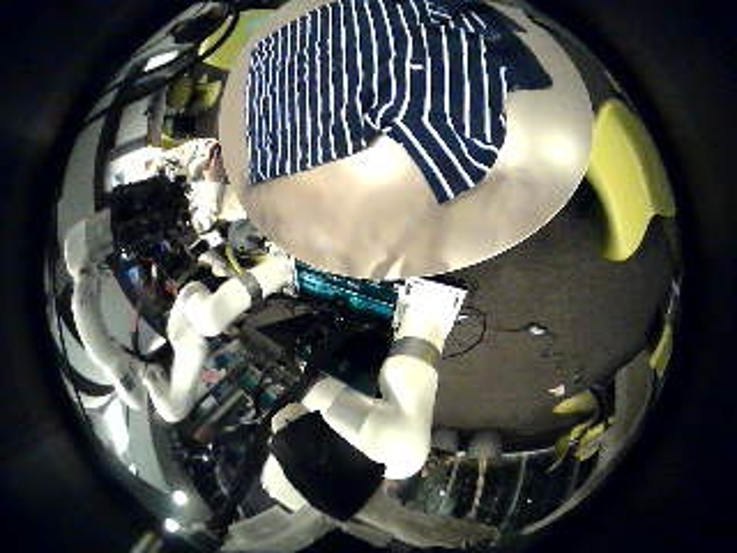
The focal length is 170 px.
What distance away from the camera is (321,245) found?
363mm

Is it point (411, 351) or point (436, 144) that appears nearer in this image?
point (436, 144)

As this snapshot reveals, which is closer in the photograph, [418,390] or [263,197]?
[418,390]

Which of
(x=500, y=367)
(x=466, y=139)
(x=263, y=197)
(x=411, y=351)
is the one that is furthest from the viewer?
(x=500, y=367)

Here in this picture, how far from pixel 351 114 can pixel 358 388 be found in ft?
1.58

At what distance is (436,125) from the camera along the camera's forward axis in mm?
164

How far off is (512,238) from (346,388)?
31.3cm

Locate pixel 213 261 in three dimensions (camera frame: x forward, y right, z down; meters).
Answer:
(1.195, -1.287, -0.091)

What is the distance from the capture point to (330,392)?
0.623 feet

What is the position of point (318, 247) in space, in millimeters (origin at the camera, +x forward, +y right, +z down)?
(369, -96, -53)

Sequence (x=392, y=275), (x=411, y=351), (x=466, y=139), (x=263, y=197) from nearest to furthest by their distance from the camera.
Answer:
(x=466, y=139) < (x=411, y=351) < (x=392, y=275) < (x=263, y=197)

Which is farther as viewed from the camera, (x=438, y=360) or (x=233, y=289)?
(x=233, y=289)

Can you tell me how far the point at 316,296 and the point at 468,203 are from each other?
48.1 centimetres

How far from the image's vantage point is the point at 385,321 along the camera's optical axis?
46.0 centimetres

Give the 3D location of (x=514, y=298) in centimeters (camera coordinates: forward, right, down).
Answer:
(85.8, 94.7, 16.4)

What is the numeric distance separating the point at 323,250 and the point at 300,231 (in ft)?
0.23

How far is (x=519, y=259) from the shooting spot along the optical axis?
0.77 metres

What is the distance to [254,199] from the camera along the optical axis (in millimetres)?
399

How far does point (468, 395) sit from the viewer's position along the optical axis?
4.516 feet

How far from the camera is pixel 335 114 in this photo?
21.5cm

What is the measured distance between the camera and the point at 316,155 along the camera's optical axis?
0.874 ft

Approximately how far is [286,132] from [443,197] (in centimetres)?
31.5

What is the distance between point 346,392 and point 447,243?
257 mm
